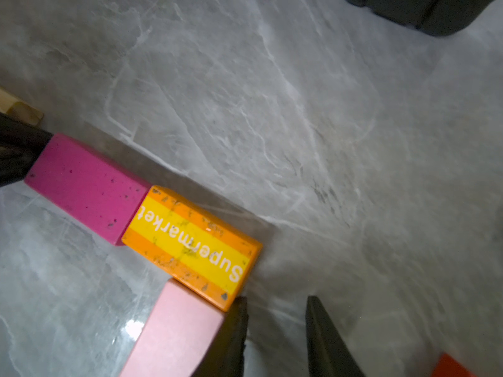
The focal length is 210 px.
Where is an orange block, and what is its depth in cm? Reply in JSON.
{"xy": [207, 254], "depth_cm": 9.2}
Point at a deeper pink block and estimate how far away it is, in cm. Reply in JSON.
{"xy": [84, 182], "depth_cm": 10.2}
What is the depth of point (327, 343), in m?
0.07
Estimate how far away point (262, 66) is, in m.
0.12
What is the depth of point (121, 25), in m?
0.14
